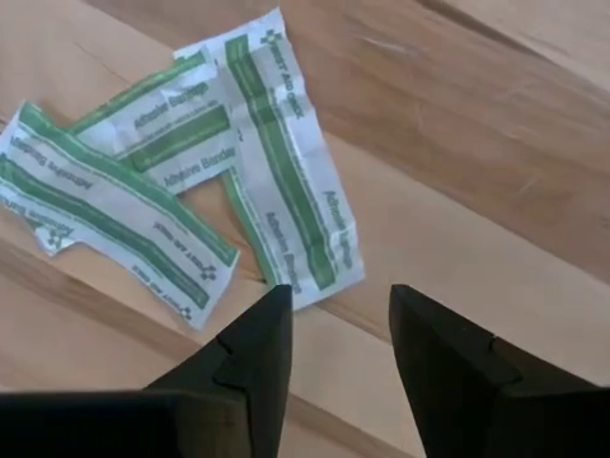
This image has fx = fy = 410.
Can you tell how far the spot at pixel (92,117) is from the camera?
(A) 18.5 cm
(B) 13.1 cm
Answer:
(B)
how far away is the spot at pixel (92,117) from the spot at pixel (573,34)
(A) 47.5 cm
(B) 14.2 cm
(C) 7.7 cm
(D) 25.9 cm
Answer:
(B)
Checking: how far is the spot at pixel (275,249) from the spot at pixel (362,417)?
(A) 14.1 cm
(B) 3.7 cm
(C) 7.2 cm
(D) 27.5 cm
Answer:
(C)
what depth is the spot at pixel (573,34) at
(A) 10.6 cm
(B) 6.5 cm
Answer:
(A)
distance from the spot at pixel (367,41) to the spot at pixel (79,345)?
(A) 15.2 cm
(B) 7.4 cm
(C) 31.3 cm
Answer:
(A)
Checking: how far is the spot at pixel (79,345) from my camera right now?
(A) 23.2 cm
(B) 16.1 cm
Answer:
(B)
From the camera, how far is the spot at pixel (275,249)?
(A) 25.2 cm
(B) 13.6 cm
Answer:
(B)
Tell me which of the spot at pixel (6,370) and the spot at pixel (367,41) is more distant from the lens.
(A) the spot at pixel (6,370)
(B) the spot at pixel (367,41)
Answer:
(A)
